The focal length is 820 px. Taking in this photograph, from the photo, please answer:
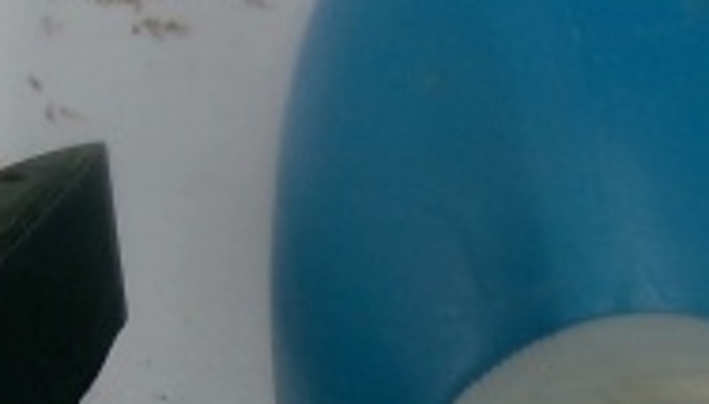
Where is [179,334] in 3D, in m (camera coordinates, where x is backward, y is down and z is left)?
(-0.243, 0.038, 0.050)

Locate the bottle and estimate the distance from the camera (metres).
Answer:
(567,168), 0.058 metres

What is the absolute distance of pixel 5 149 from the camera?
0.23 m

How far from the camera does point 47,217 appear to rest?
0.270 ft

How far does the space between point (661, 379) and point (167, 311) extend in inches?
8.20

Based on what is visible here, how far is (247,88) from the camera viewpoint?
0.733ft

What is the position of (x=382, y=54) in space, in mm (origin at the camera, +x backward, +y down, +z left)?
(-67, -12, -2)

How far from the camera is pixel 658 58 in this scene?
0.199 feet

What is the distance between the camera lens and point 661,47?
0.06 metres

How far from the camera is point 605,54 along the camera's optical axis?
0.198 ft

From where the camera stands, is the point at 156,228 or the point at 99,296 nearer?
the point at 99,296

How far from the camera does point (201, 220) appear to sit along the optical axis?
234 millimetres

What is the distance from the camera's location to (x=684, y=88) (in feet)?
0.20

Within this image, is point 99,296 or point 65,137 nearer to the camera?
point 99,296

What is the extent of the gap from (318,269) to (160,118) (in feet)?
0.56

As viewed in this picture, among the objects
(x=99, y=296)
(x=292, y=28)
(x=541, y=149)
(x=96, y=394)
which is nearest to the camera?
(x=541, y=149)

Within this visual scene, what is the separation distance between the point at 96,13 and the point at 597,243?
0.628ft
